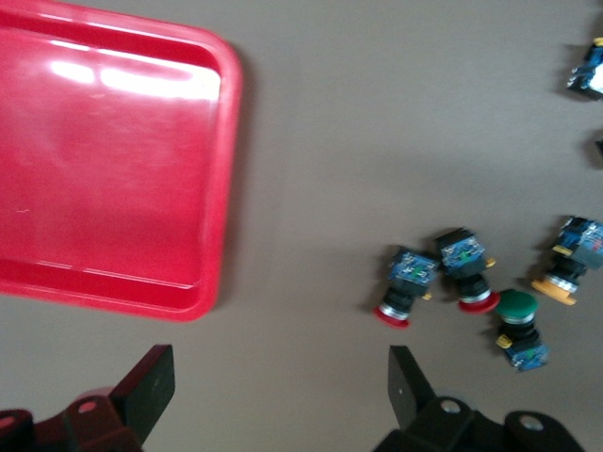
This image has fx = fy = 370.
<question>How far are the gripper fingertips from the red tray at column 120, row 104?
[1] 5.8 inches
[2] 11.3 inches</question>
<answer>2</answer>
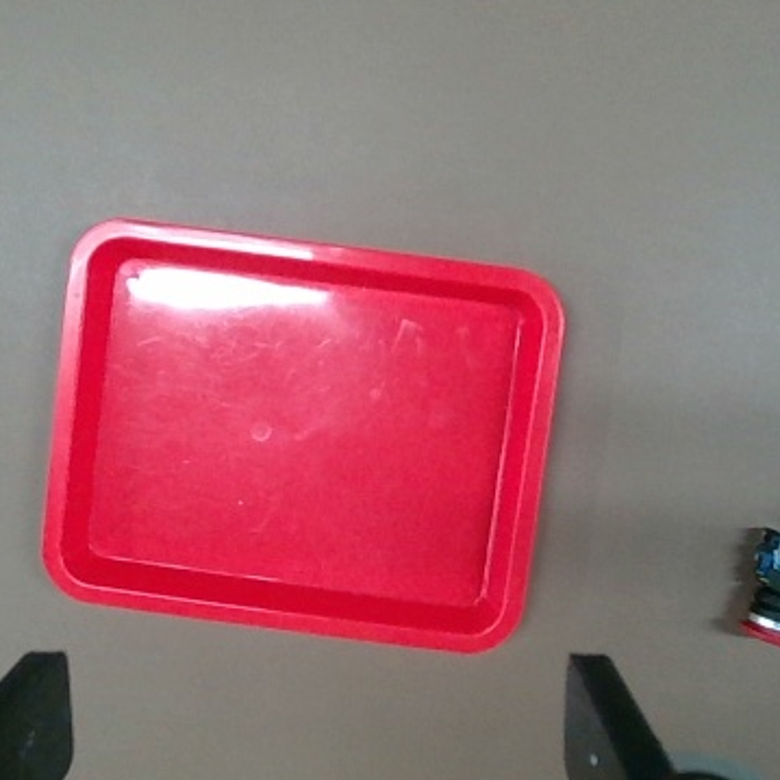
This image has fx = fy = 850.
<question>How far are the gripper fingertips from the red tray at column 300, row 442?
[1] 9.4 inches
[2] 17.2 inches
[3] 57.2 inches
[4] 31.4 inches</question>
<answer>2</answer>
